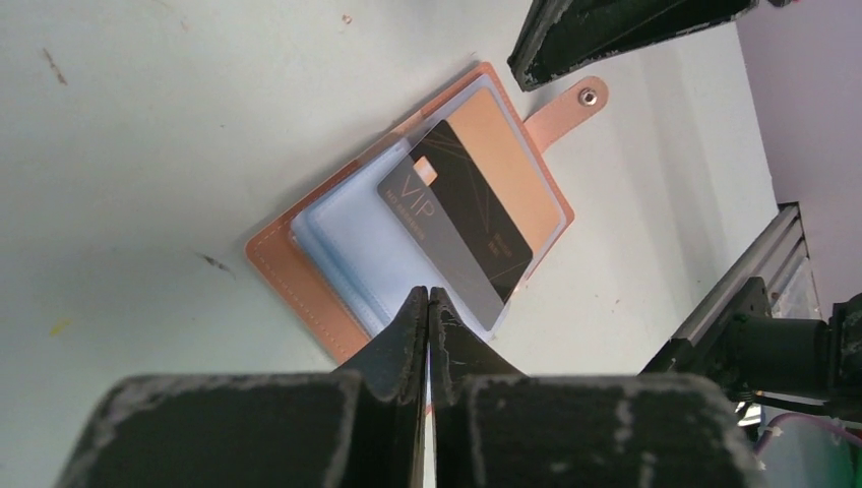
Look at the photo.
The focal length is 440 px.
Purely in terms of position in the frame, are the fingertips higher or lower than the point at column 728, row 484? Higher
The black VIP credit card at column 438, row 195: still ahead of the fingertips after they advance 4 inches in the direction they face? Nope
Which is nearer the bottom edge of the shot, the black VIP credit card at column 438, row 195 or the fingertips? The fingertips
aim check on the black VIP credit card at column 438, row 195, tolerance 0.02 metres Yep
